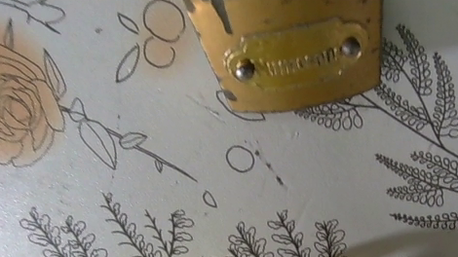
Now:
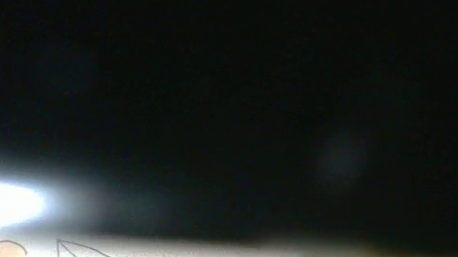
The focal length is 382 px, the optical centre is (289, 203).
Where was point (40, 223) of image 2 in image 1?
out of view
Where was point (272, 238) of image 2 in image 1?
out of view
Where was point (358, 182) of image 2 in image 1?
out of view
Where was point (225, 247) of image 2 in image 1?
out of view
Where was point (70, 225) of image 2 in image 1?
out of view
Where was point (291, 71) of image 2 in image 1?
out of view
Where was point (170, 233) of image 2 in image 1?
out of view
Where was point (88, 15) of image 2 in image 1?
out of view
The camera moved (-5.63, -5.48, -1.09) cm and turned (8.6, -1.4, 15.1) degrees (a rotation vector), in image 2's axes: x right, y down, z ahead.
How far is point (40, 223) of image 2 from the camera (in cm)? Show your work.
In image 1: out of view, so can't triangulate
Depth by eye ≈ 9.3 cm
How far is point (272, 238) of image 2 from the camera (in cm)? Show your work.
In image 1: out of view, so can't triangulate
Depth by eye ≈ 9.2 cm
